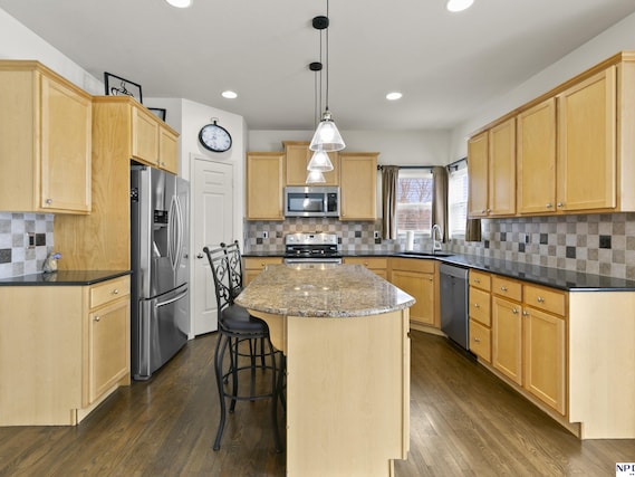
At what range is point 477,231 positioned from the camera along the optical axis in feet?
13.0

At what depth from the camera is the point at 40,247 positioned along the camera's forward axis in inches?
100

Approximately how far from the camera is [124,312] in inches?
102

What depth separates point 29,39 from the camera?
2.47m

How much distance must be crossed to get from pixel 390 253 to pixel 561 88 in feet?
9.61

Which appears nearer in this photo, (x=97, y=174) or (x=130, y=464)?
(x=130, y=464)

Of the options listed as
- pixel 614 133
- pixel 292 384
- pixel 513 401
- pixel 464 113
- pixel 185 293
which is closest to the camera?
pixel 292 384

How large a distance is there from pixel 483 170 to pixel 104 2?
3300mm

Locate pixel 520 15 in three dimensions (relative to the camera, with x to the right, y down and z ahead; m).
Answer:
(1.36, -1.49, 2.30)

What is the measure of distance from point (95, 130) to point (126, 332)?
1.60m

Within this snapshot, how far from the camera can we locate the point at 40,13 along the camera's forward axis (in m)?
2.28

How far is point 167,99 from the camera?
12.5 ft

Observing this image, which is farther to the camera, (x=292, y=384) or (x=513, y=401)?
(x=513, y=401)

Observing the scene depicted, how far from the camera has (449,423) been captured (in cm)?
217

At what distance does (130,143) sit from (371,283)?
2.14 meters

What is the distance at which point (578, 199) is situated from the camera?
226cm

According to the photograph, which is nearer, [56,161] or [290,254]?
[56,161]

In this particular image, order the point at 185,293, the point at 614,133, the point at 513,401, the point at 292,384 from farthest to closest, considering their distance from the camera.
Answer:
the point at 185,293, the point at 513,401, the point at 614,133, the point at 292,384

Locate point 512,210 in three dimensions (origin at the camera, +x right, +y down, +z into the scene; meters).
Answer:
(1.65, -0.24, 2.90)

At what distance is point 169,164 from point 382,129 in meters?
2.99

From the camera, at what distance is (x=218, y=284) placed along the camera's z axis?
219 cm

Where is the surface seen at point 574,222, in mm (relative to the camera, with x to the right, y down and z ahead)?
(2019, -123, 2713)

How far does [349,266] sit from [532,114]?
1.83 m
